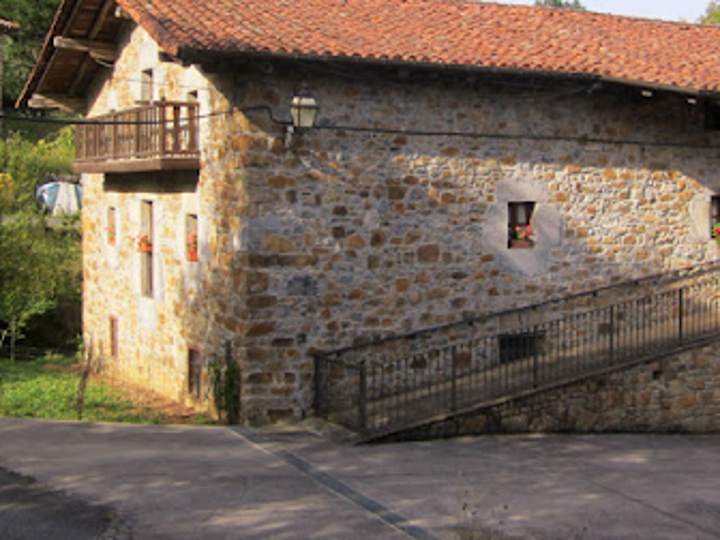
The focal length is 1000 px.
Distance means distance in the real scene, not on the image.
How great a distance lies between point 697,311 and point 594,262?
1.90 metres

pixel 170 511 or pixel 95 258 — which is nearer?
pixel 170 511

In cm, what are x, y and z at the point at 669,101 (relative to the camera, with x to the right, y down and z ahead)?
(501, -272, 1587)

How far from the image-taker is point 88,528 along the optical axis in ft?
28.8

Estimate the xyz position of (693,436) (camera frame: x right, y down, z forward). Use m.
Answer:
(4.87, 2.41, 14.70)

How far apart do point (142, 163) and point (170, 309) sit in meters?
2.48

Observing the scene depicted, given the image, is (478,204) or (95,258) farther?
(95,258)

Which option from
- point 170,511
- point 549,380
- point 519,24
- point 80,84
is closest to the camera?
point 170,511

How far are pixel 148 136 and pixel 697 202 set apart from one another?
29.1 feet

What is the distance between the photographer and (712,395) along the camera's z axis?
14.9m

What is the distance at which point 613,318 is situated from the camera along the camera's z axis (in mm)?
14777

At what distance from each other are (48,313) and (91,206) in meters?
4.01

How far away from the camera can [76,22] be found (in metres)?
17.5

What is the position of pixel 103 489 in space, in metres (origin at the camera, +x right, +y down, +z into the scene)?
(-2.47, 2.10, 9.99)

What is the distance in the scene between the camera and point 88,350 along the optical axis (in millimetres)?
19832

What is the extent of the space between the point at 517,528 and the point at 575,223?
7.11 m

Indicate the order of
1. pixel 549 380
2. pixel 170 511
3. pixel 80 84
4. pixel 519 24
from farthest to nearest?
pixel 80 84 → pixel 519 24 → pixel 549 380 → pixel 170 511

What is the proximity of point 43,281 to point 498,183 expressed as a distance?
1113 centimetres

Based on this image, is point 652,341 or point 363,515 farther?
point 652,341

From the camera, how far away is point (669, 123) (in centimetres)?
1593

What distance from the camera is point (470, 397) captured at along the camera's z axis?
13.3m

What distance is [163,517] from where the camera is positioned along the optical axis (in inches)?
359

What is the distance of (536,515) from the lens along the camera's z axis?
31.0ft
